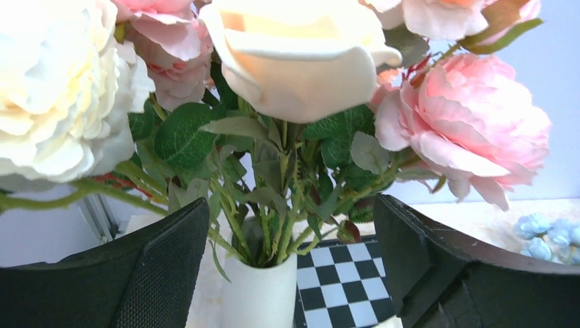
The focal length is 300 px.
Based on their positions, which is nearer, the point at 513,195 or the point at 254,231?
the point at 254,231

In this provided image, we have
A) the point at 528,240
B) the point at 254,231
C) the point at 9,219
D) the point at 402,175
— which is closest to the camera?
the point at 402,175

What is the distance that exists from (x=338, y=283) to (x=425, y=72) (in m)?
0.42

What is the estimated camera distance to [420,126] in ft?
0.41

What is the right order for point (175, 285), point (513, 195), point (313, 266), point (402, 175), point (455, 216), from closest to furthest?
point (175, 285), point (402, 175), point (313, 266), point (455, 216), point (513, 195)

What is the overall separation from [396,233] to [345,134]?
5.6 cm

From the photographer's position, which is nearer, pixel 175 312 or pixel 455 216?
pixel 175 312

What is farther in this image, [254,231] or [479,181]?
[254,231]

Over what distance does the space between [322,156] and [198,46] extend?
0.298ft

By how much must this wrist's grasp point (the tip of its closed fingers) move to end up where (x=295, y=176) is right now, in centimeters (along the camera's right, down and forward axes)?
(0.1, -1.1, 3.7)

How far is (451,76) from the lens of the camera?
120 mm

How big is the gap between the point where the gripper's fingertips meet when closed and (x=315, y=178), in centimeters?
4.1

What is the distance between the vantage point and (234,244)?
0.28 metres

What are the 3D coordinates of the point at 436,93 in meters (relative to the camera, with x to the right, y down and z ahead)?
(0.057, -0.028, 0.119)

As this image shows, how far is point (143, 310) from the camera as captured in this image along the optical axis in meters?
0.08

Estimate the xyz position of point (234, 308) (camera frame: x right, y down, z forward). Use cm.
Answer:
(-6.5, 15.7, 31.8)

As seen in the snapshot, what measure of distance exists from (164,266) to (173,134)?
0.07 m

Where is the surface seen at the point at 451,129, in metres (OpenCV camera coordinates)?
(0.061, -0.013, 0.114)

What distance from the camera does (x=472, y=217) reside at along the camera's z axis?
66.6cm

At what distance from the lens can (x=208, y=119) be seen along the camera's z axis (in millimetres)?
152

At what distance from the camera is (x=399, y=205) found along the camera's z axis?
0.428 feet

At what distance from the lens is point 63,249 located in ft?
1.49

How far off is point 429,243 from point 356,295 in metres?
0.43

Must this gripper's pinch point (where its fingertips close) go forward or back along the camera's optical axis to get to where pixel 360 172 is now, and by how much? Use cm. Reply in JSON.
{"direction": "forward", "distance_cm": 2.6}

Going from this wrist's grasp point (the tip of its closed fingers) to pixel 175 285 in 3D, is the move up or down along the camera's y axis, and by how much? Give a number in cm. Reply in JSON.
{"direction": "down", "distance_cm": 2.5}

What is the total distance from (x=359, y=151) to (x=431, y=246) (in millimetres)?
72

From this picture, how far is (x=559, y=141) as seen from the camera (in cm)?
61.9
